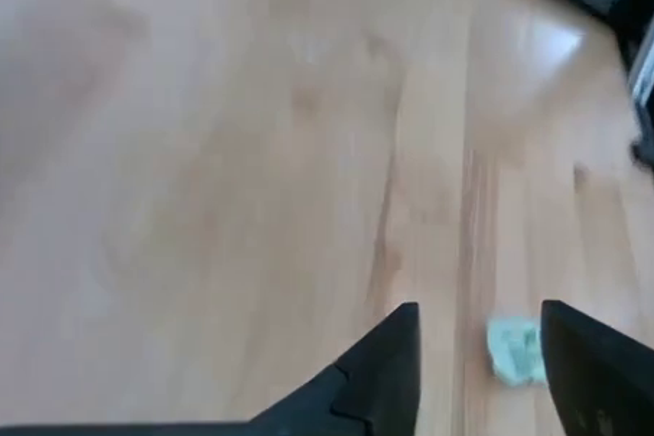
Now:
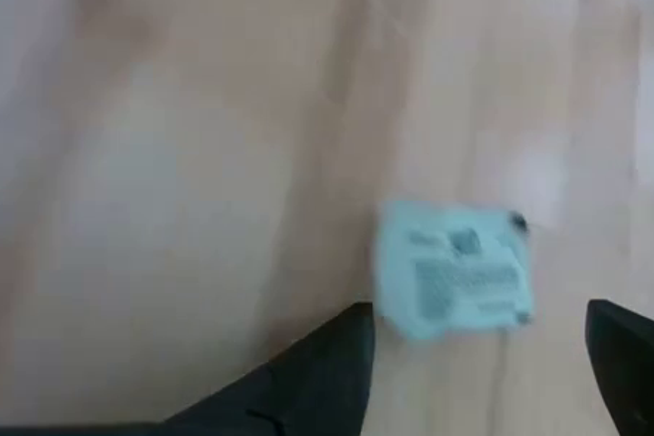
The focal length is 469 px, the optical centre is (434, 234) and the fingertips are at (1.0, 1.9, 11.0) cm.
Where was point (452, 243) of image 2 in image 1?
[526, 337]
